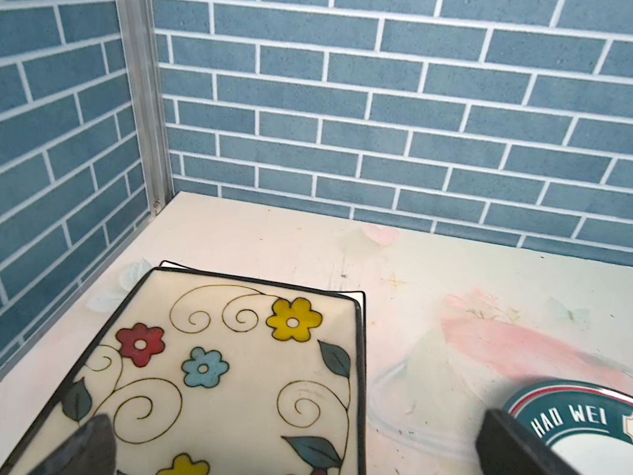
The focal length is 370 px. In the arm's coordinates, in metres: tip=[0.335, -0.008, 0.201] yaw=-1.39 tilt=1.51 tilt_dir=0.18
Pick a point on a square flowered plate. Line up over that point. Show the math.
Square flowered plate: pixel (238, 367)
Where the gripper would land: below the picture
Error right in the picture ≈ -0.029 m
Error up in the picture ≈ 0.141 m
Picture right, in the arm's axes = (cos(yaw), sin(yaw)) = (cos(-1.39), sin(-1.39)) = (0.180, -0.984)
Picture up, in the arm's axes = (-sin(yaw), cos(yaw)) = (0.984, 0.180)
Move = error right × picture right + error up × picture up = -0.029 × (0.180, -0.984) + 0.141 × (0.984, 0.180) = (0.134, 0.054) m
Target = tip + move = (0.335, -0.008) + (0.134, 0.054) = (0.469, 0.046) m
Distance to move = √(0.134² + 0.054²) = 0.144 m
Lined up before the move (within 0.02 m)? 0.144 ≥ 0.02, so no
